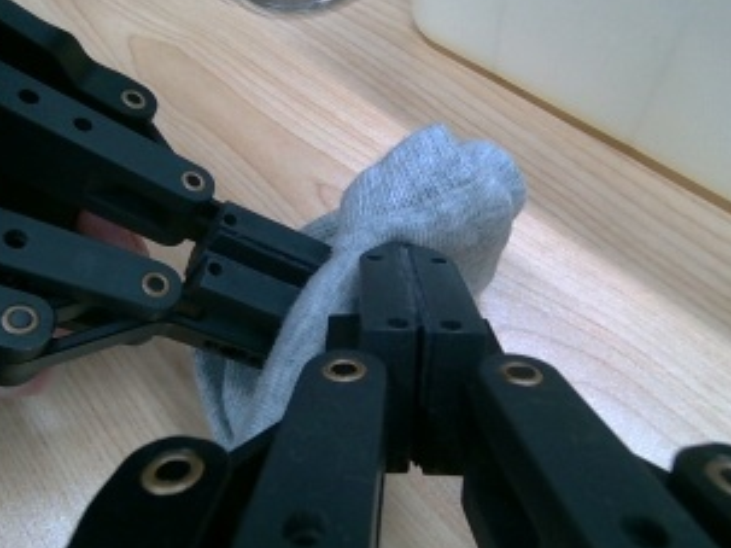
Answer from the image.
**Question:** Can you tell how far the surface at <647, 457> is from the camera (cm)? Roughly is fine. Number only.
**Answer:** 12

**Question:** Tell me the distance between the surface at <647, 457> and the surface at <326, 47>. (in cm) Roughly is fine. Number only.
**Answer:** 19

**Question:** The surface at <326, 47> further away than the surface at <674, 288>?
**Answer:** Yep

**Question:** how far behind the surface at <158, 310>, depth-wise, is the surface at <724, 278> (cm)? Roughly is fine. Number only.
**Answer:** 6

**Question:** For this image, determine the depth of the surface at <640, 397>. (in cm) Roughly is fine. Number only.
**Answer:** 13

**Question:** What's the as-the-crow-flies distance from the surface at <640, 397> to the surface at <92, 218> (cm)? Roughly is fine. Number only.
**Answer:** 14

